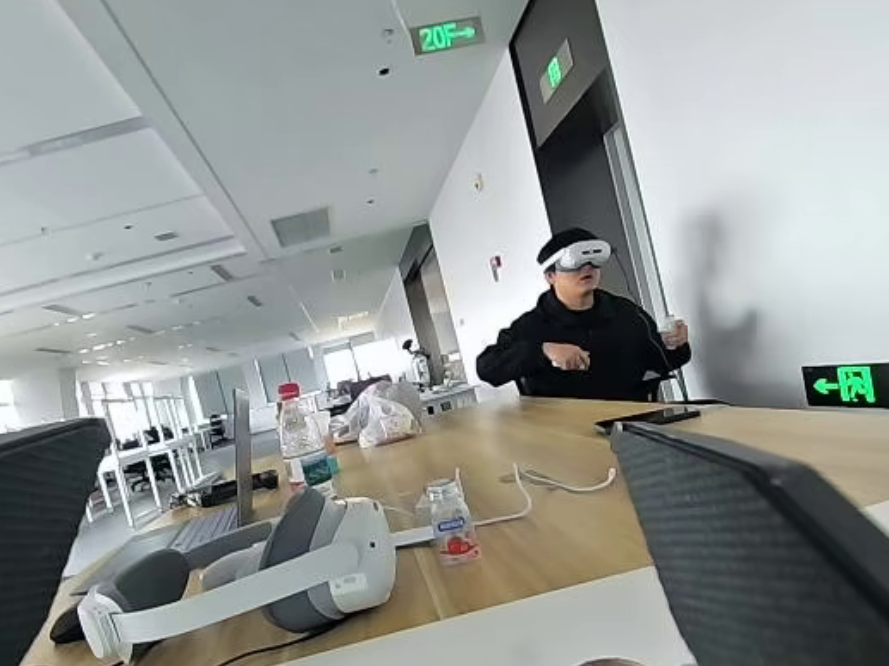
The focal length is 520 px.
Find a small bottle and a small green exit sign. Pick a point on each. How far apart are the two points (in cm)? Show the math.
Small bottle: pixel (449, 517), depth: about 50.7 cm
Small green exit sign: pixel (839, 384), depth: about 146.7 cm
Gap across the image: about 125.3 cm
Depth gap = 146.7 - 50.7 = 96.0 cm
Distance = sqrt(gap across the image^2 + depth gap^2) = sqrt(125.3^2 + 96.0^2) = 157.8 cm
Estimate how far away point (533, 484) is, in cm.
70.8
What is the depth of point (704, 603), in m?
0.07
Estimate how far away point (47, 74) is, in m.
2.10
